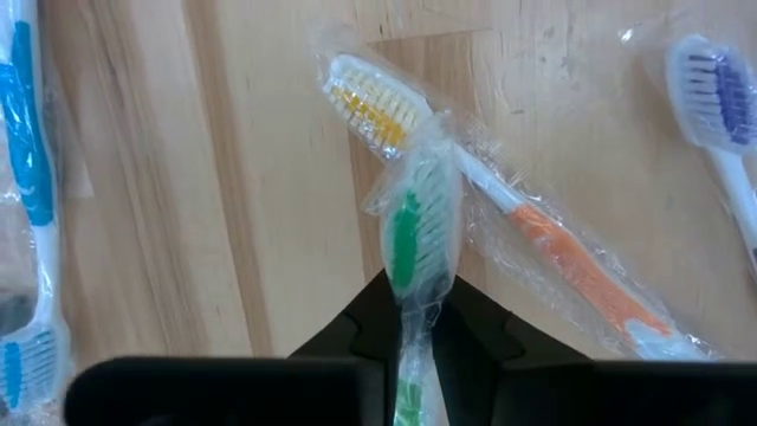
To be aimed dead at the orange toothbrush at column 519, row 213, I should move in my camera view up.
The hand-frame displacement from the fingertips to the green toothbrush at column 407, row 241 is 0.4 cm left, 1.9 cm up and 1.6 cm back.
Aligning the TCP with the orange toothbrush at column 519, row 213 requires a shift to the right.
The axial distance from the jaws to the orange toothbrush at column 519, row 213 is 1.3 cm.
